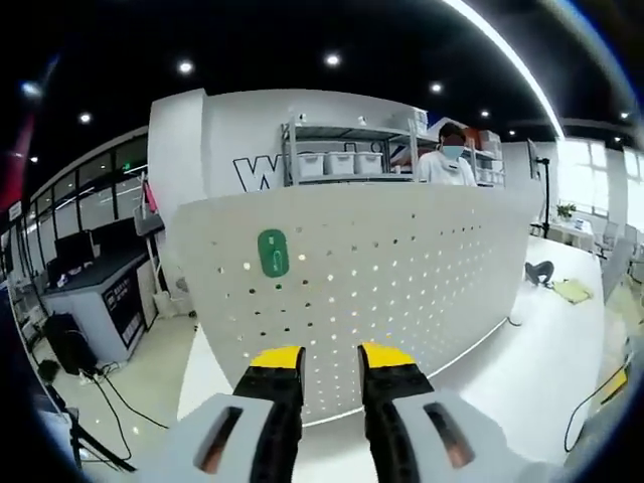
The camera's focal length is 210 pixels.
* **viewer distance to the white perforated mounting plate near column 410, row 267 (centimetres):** 24.2
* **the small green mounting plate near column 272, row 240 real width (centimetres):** 2.7
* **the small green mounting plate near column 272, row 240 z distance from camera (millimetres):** 183
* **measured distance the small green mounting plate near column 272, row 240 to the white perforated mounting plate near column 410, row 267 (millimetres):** 162
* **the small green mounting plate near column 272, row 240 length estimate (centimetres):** 4.5
